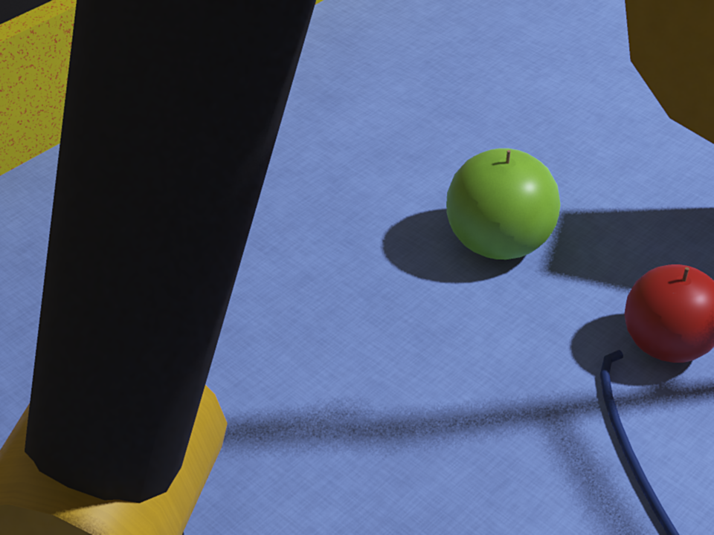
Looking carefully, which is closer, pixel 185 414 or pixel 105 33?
pixel 105 33

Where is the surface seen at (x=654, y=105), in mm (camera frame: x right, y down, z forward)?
(249, -136, 1016)

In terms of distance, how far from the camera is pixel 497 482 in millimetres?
730

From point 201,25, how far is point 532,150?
0.683 metres

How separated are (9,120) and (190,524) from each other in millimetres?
379

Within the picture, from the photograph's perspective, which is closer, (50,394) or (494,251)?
(50,394)

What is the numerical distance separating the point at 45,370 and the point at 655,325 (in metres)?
0.445

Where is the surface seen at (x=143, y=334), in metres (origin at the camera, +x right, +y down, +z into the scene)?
(-0.071, 0.022, 0.404)

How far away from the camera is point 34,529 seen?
477 mm

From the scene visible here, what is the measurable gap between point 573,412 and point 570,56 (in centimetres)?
41.3

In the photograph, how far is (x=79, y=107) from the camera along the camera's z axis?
1.152 feet

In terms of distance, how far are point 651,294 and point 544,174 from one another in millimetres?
120

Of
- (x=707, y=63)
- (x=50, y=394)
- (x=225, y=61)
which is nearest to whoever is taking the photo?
(x=707, y=63)

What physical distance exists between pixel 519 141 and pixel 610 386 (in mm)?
268

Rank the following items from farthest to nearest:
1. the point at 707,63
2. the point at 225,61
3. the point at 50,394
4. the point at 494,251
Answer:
the point at 494,251 > the point at 50,394 > the point at 225,61 > the point at 707,63

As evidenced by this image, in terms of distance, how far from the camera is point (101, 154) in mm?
353

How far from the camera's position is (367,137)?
98.1 centimetres

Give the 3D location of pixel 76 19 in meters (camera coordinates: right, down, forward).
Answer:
(-0.078, -0.069, 0.337)

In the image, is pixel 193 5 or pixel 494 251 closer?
pixel 193 5

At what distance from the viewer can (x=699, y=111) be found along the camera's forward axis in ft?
0.989

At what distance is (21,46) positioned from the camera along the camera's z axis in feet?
2.947

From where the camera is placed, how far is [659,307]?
30.19 inches

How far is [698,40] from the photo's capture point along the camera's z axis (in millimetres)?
289
